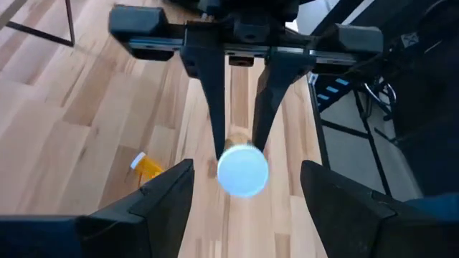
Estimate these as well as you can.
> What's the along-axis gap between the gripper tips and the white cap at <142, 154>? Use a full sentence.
The remaining forward travel before the fingers are even with the white cap at <142, 154> is 20.3 cm.
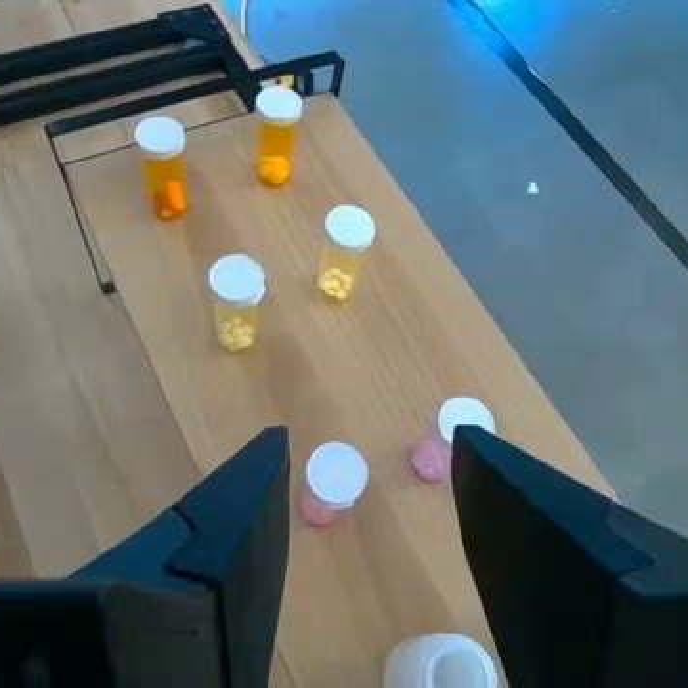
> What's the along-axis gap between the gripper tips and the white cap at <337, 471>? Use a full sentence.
The remaining forward travel before the fingers are even with the white cap at <337, 471> is 12.9 cm.
